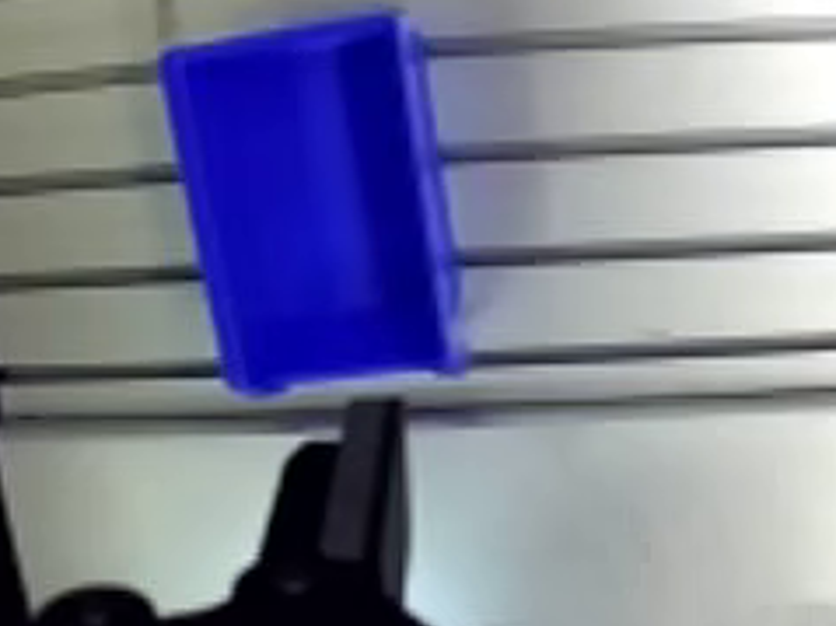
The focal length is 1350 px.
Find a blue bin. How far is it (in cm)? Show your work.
Position in the image: (299, 110)
Endpoints: (194, 229), (439, 188)
Apparent size = sqrt((439 - 194)**2 + (229 - 188)**2) = 248 px
Real size ~ 10.6 cm
Distance from the camera = focal length * real size / apparent size = 1350 * 10.6 / 248 = 57.7 cm
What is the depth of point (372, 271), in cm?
63.5
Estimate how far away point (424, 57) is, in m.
0.61
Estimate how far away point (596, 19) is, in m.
0.60
